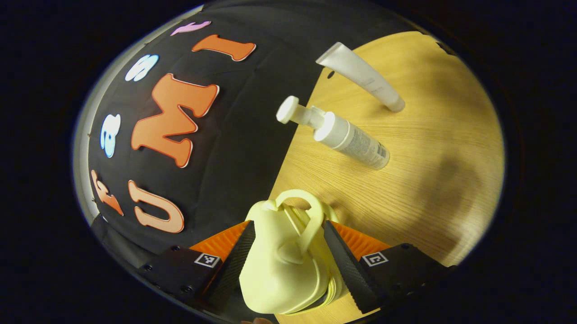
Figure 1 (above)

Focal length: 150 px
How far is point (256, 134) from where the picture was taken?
About 22.6 inches.

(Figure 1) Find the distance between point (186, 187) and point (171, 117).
About 12.9 inches.

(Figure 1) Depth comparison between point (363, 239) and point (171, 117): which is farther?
Point (171, 117).

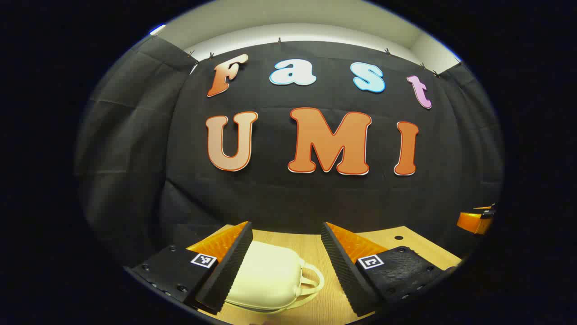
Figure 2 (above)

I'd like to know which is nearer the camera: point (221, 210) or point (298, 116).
Point (298, 116).

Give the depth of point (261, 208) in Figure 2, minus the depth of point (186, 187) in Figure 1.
6.8 inches.

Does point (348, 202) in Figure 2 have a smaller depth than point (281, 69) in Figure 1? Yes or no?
No.

